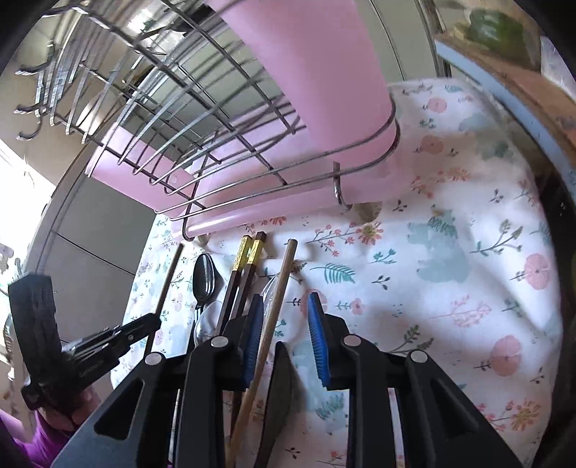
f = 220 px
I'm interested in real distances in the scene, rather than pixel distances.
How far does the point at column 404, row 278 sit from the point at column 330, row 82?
4.7 inches.
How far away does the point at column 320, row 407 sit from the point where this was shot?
4.4 inches.
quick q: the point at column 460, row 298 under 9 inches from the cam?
Yes.
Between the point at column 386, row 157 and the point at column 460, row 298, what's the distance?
3.8 inches.
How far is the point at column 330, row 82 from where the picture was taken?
3.3 inches.
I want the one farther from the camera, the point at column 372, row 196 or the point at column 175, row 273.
The point at column 175, row 273.
